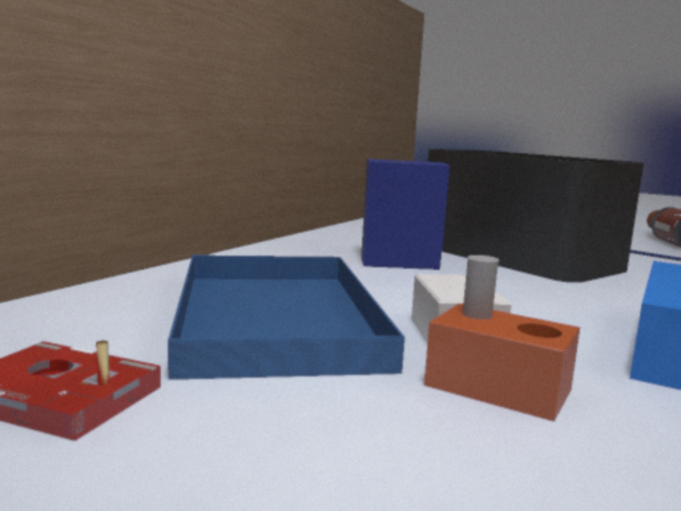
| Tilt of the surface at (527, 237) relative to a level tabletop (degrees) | 90 |
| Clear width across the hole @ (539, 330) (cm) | 2 |
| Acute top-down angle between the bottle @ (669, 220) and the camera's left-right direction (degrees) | 86 |
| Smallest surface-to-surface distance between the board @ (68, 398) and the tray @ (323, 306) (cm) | 1 |
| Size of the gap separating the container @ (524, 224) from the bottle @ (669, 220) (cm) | 18 |
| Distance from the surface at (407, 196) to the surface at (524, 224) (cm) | 12 |
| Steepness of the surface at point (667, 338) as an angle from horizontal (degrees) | 90 |
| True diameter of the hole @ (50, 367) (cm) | 2 |
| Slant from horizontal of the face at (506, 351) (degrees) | 90 |
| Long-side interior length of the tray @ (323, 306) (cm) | 20 |
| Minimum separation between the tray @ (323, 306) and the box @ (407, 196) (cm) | 6 |
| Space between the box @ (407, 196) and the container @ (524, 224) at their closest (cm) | 5 |
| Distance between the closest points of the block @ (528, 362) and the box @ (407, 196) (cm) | 24 |
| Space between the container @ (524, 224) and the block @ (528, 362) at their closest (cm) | 26 |
